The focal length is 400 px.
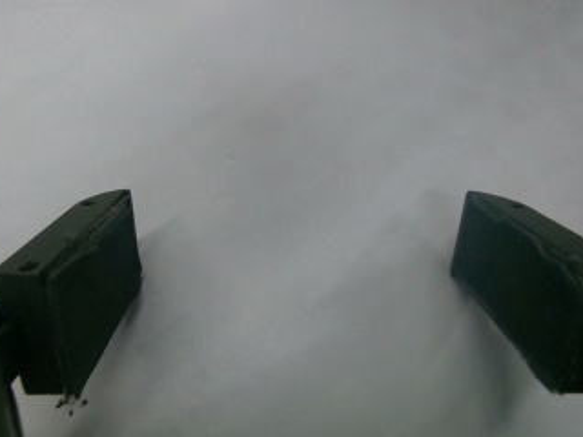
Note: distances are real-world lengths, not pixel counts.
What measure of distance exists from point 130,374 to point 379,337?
0.198 ft

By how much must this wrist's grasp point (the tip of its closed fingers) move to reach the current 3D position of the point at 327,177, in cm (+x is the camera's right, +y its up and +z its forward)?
(0.6, 1.4, 0.4)

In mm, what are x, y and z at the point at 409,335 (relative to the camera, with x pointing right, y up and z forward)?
(29, -29, 99)

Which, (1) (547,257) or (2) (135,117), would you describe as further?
(2) (135,117)

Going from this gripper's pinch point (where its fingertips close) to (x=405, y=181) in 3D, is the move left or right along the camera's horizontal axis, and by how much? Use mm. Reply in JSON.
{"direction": "right", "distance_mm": 29}

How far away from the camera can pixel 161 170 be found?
0.373 feet

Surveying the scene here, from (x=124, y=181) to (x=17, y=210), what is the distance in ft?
0.099

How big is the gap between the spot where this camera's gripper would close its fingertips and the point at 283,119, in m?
0.036

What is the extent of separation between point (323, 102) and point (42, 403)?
11.0 cm

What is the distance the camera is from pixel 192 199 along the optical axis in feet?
0.362

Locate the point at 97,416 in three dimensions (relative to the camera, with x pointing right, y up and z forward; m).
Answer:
(-0.044, -0.045, 0.087)

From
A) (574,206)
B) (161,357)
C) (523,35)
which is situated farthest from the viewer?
(523,35)

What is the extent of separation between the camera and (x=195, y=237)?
106 millimetres

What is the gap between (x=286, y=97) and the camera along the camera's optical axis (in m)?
0.127

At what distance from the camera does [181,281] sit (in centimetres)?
10.0

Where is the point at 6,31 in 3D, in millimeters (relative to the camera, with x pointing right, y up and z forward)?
(-100, 66, 133)

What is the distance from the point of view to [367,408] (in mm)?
91

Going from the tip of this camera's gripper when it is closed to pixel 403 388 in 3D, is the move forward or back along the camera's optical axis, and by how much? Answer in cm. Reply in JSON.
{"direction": "back", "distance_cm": 1.8}

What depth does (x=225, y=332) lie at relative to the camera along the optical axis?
0.315ft

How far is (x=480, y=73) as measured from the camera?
0.447ft

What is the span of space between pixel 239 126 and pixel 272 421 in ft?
0.269

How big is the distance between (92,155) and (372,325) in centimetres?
9.2

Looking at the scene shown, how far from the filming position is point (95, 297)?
0.235ft

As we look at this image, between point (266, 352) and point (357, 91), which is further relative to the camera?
point (357, 91)

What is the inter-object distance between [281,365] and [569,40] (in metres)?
0.150

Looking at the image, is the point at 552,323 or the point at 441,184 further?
the point at 441,184

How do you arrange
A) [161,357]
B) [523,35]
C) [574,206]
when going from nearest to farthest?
[161,357], [574,206], [523,35]
